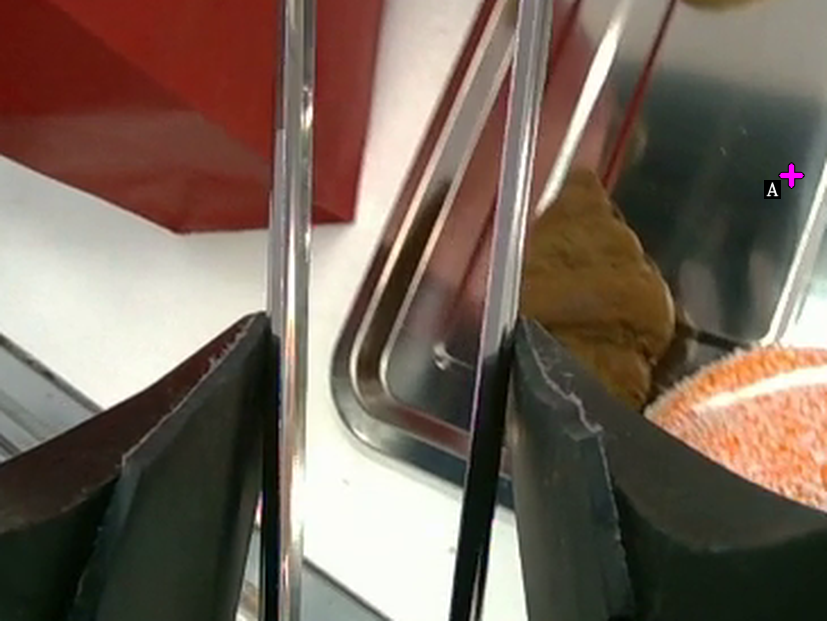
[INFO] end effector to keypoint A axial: 158 mm
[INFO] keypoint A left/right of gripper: right
